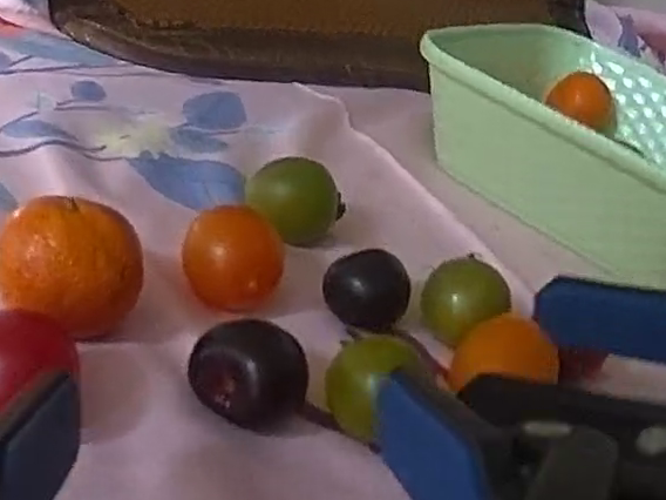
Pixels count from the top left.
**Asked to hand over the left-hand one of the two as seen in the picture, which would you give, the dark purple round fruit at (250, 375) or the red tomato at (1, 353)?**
The red tomato.

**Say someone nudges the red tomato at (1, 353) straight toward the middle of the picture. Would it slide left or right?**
Right.

